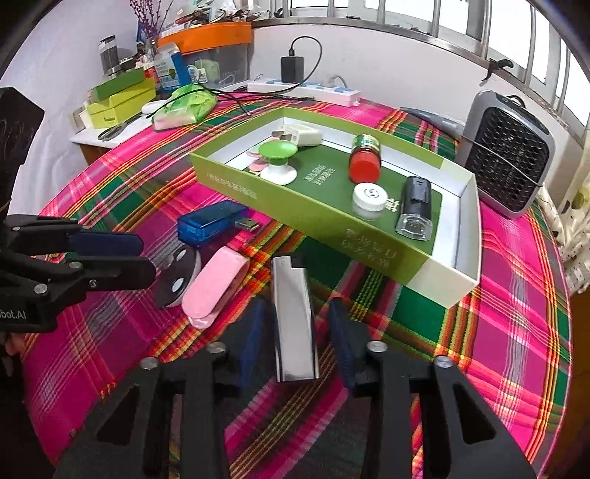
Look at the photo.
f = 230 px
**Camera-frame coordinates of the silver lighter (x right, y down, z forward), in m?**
(0.001, 0.040, 0.112)

